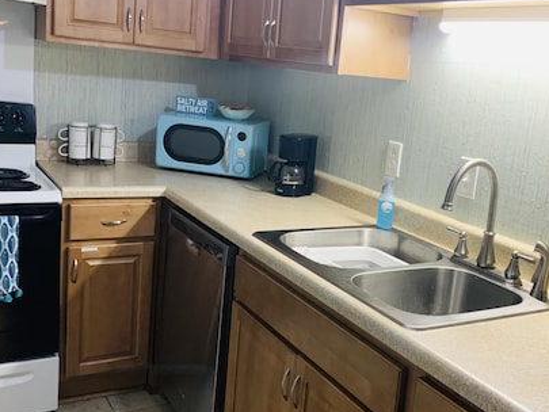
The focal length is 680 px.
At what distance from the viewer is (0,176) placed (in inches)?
103

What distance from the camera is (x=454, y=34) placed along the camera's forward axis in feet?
6.80

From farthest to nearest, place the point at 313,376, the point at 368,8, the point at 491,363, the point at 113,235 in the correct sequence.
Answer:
the point at 113,235
the point at 368,8
the point at 313,376
the point at 491,363

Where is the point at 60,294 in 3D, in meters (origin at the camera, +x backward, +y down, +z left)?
(-2.59, 0.33, 0.80)

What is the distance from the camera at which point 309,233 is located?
213cm

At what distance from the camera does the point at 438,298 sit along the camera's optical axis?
1.89 meters

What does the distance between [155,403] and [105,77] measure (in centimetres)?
144

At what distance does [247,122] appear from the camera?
2.92m

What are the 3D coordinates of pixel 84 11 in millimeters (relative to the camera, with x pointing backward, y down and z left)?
(-2674, -756, 735)

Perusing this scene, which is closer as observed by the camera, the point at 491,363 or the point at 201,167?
the point at 491,363

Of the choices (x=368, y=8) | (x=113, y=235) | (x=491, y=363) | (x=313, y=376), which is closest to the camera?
(x=491, y=363)

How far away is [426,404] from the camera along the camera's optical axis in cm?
132

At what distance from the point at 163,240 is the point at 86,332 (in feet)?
1.50

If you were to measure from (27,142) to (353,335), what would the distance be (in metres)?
1.91

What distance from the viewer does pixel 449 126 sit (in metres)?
2.12

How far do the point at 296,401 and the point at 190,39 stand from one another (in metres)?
1.67

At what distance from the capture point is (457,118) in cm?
209

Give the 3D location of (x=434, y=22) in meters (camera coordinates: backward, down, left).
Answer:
(-2.15, -0.59, -0.52)

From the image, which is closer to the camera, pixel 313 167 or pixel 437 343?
pixel 437 343

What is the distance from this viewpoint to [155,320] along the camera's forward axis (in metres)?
2.77

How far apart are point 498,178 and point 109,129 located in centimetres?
174

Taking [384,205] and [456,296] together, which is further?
[384,205]

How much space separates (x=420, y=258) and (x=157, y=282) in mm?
1128
